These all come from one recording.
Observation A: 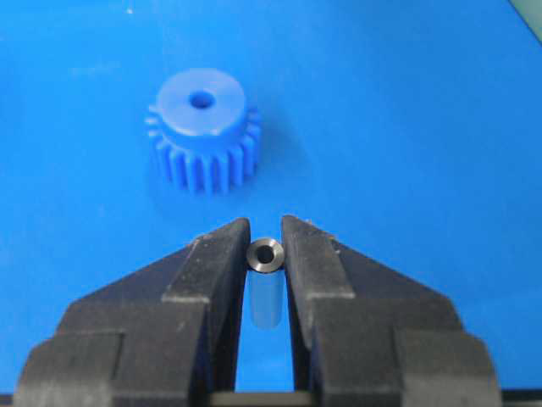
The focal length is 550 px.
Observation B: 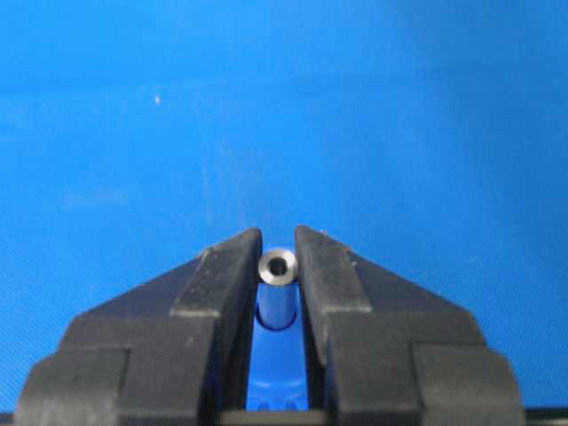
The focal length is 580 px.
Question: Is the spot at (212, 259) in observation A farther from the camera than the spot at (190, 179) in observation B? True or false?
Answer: false

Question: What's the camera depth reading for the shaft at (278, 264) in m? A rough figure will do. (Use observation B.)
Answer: 0.13 meters

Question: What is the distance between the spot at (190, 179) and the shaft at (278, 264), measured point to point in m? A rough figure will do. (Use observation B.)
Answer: 0.14 meters

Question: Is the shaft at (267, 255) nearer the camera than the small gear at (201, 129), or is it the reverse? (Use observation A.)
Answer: the shaft

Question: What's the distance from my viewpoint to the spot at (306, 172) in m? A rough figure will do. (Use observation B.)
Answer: 0.27 meters

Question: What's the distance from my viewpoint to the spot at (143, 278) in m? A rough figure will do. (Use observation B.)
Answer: 0.24 meters

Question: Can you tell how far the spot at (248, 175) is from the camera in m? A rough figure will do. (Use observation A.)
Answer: 0.32 meters

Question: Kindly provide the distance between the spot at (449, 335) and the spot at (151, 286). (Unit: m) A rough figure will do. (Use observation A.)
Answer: 0.04 meters

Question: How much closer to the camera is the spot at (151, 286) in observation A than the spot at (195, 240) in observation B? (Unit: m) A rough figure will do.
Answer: 0.16 meters

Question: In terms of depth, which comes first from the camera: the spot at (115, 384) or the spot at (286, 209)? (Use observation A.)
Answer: the spot at (115, 384)

